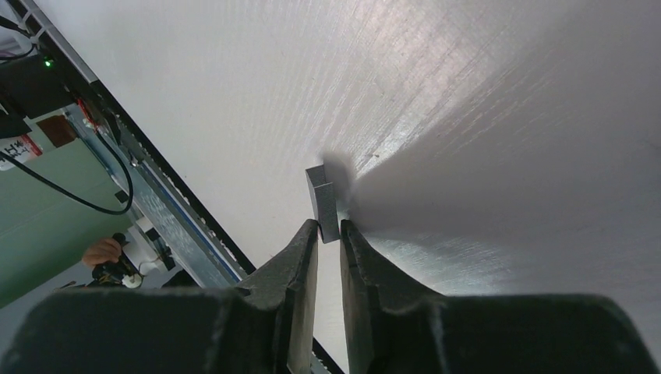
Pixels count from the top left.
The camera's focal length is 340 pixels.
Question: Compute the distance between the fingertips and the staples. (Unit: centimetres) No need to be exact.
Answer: about 2cm

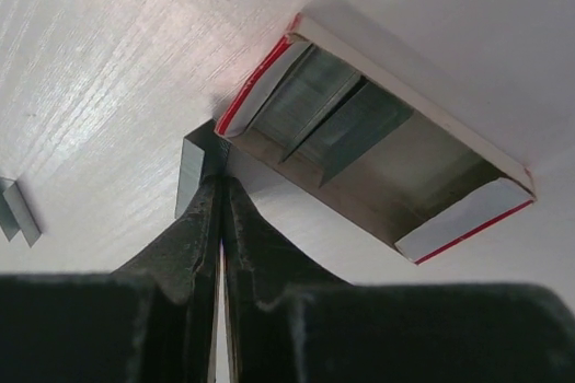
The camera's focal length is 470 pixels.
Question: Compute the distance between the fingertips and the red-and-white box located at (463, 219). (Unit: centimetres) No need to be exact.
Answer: about 7cm

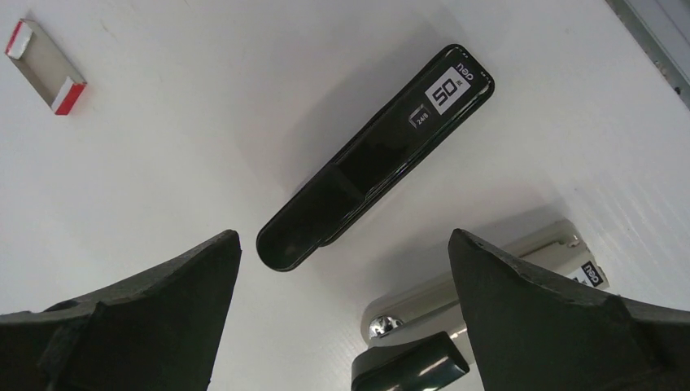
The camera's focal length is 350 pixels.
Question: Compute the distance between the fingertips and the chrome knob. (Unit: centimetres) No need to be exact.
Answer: about 12cm

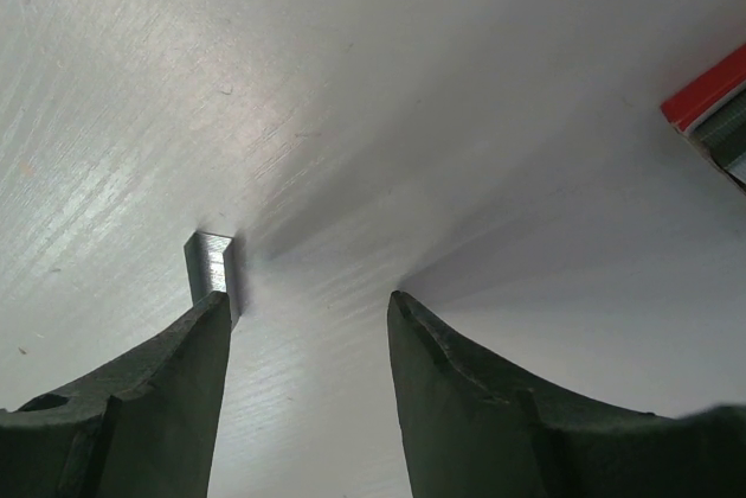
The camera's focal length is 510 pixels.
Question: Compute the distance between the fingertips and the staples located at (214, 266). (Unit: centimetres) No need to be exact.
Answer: about 3cm

